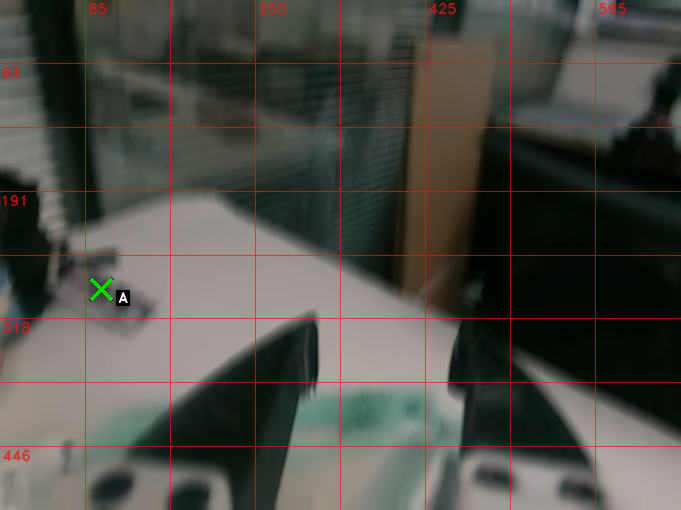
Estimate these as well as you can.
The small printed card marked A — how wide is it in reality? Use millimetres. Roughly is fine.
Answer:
Around 43 millimetres
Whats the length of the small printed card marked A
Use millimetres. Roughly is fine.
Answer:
Around 94 millimetres
